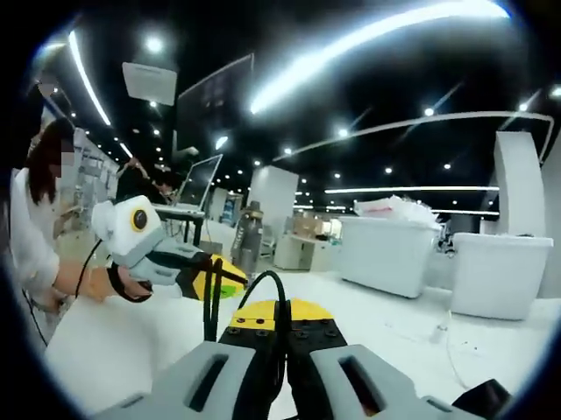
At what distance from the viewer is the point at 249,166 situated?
217.15 inches

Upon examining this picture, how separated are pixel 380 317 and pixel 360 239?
0.363 meters

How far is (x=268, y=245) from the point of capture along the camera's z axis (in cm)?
469.4

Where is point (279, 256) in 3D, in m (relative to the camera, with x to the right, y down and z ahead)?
(-0.209, 1.020, 4.029)

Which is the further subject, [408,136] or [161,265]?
[408,136]

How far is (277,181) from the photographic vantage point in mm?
5344

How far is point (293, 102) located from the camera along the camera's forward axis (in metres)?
2.832

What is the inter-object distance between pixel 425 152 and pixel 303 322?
4.229 meters

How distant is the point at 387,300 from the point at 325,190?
520.6cm

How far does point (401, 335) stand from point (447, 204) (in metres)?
5.856

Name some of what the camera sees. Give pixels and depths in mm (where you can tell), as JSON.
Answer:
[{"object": "laptop", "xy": [197, 188], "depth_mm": 739}, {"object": "bottle", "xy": [250, 236], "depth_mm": 475}, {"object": "person", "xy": [31, 227]}, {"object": "black cable", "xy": [266, 274]}]

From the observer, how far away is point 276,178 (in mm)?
5345

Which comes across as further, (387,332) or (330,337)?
(387,332)

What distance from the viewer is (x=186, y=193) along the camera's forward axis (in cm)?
81.7

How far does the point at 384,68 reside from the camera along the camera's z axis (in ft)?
5.245

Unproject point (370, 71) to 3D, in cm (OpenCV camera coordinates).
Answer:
(107.1, -183.6, 173.9)

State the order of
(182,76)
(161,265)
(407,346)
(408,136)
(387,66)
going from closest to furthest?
1. (161,265)
2. (407,346)
3. (387,66)
4. (182,76)
5. (408,136)

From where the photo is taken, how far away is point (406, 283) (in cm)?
51.9
